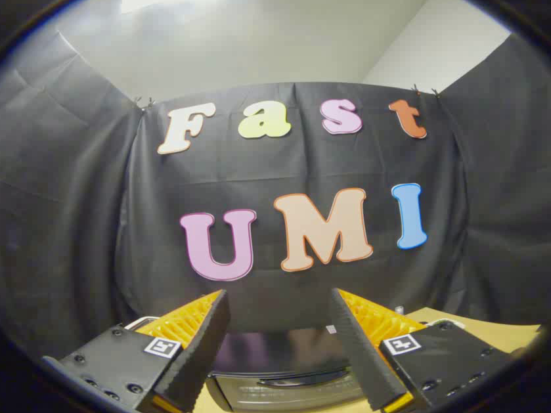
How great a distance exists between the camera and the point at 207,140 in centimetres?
87.5

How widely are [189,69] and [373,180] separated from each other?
2169 millimetres

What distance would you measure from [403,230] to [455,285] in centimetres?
50.9

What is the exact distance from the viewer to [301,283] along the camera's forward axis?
0.732 metres

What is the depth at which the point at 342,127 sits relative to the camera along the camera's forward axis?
0.866 m

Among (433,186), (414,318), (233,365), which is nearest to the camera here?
(233,365)

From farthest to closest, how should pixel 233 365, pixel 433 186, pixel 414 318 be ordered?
pixel 433 186, pixel 414 318, pixel 233 365

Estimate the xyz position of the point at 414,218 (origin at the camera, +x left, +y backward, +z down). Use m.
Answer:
(-0.584, -0.774, 0.057)

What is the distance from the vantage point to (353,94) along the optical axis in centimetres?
91.4

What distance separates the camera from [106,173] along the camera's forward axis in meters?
0.771

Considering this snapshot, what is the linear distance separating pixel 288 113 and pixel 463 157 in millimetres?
977

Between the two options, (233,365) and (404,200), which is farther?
(404,200)

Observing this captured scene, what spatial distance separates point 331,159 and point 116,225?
102.5 centimetres

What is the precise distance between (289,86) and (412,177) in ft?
2.553

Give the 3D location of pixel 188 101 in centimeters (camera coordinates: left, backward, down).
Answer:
(46.3, -94.2, -63.4)

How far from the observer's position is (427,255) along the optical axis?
2.423ft

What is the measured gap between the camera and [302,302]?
716 mm

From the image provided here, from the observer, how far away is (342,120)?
2.868ft

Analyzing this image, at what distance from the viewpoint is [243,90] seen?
0.939 meters

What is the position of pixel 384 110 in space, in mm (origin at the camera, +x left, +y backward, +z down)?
(-549, -889, -562)

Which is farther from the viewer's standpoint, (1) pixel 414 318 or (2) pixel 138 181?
(2) pixel 138 181

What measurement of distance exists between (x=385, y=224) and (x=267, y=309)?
1.935 ft
